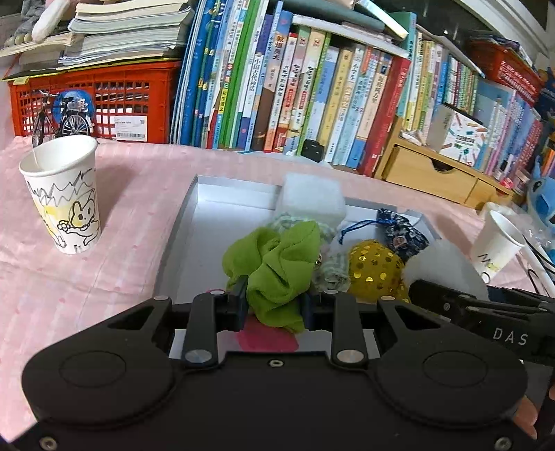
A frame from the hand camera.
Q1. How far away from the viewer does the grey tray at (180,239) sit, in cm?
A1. Maybe 21.3cm.

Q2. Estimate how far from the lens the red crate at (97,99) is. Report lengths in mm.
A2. Roughly 307mm.

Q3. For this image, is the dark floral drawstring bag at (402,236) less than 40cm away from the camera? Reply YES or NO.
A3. YES.

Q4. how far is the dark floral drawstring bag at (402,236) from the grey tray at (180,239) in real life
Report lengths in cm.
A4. Around 22.7cm, point to point.

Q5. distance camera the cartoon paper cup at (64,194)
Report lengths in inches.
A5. Estimated at 5.8in.

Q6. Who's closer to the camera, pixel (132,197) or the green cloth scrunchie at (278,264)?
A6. The green cloth scrunchie at (278,264).

